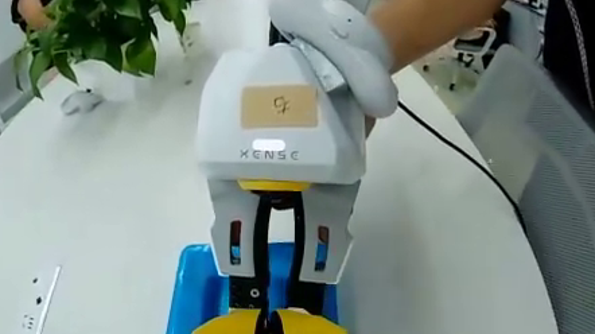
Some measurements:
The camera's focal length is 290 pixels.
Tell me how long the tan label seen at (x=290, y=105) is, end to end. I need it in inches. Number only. 1.0
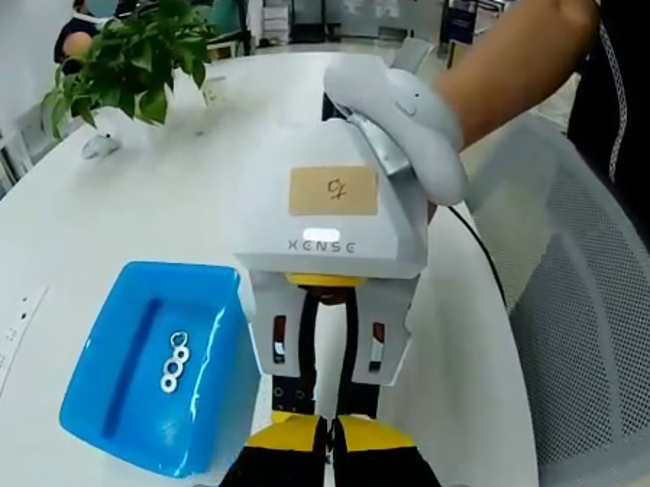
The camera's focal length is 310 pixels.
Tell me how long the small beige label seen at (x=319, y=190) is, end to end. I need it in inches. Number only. 1.0
